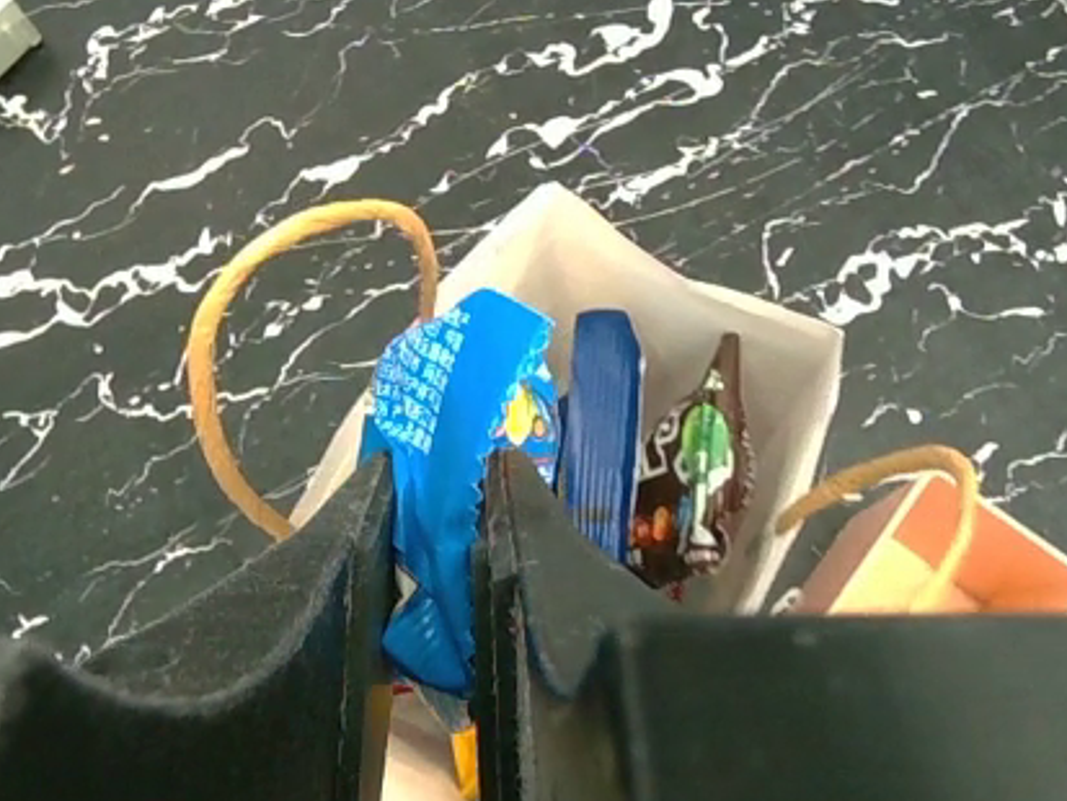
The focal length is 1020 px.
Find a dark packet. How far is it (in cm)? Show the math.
Location: (693, 461)
Edges: (682, 580), (707, 370)
Size in the image = √((707 - 682)² + (580 - 370)²) = 211 px
Actual size ≈ 5.4 cm
Depth = focal length · actual size / size in the image = 1020 · 5.4 / 211 = 26.1 cm
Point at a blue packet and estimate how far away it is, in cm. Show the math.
Location: (463, 383)
Edges: (416, 677), (489, 291)
Size in the image = √((489 - 416)² + (677 - 291)²) = 393 px
Actual size ≈ 5.2 cm
Depth = focal length · actual size / size in the image = 1020 · 5.2 / 393 = 13.5 cm
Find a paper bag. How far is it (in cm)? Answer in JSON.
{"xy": [551, 254], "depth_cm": 27.3}
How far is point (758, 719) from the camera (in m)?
0.034
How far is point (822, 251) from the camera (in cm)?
46.7
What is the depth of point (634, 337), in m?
0.281
